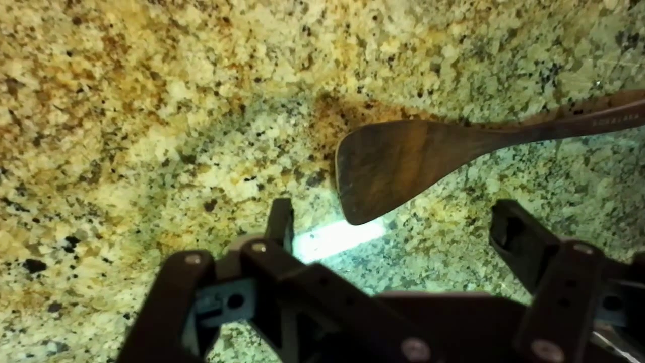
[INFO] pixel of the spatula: 393,166
